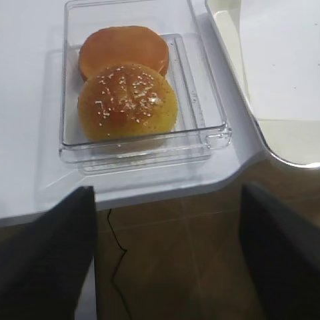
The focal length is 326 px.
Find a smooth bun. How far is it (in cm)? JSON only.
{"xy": [123, 50], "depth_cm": 34.6}
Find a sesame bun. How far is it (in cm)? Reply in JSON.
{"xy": [126, 100], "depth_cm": 27.3}
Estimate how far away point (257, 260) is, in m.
0.10
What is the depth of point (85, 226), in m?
0.11
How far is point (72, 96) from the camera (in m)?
0.34
